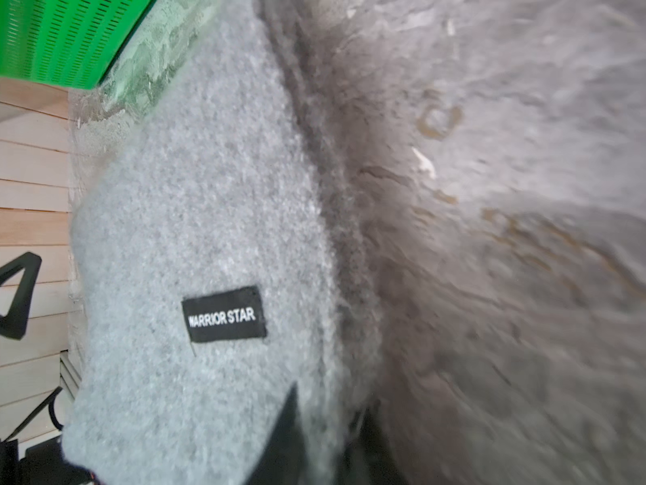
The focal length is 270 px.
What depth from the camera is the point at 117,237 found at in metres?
0.180

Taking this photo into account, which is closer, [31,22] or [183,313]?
[183,313]

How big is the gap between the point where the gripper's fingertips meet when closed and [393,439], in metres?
0.032

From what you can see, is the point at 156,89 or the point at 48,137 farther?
the point at 48,137

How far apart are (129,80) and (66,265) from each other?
480 mm

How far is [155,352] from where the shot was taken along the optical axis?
5.81 inches

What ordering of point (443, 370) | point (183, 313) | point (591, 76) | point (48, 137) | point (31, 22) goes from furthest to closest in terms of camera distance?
1. point (48, 137)
2. point (31, 22)
3. point (183, 313)
4. point (443, 370)
5. point (591, 76)

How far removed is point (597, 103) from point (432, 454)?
0.109 meters

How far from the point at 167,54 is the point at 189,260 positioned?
0.679 feet

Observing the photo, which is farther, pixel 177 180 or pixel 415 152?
pixel 177 180

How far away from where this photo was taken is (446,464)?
0.297 feet

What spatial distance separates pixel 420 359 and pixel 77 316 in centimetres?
59.4

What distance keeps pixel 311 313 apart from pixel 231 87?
0.087 m

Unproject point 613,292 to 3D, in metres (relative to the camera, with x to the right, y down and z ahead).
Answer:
(0.072, 0.011, 0.065)

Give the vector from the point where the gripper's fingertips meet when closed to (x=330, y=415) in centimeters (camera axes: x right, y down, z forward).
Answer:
(-0.1, -0.3, -1.6)

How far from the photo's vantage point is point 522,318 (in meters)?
0.077

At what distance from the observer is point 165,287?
0.458 feet

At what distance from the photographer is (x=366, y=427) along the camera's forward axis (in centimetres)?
6.9

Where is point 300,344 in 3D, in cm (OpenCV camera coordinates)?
(-0.8, 3.4, 9.8)

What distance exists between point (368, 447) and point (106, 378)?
19.8 centimetres

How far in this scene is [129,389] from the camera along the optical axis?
162 mm

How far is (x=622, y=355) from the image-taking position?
0.210 feet

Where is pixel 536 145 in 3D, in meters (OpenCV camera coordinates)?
(0.060, -0.025, 0.074)

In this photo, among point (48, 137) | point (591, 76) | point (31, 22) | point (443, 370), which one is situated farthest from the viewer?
point (48, 137)

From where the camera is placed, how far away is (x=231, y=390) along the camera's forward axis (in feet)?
0.371

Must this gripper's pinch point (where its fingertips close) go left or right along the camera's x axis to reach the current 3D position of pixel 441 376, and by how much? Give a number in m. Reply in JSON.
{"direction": "right", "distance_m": 0.037}

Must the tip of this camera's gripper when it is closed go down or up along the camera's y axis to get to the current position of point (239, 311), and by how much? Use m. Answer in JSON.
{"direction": "up", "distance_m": 0.024}
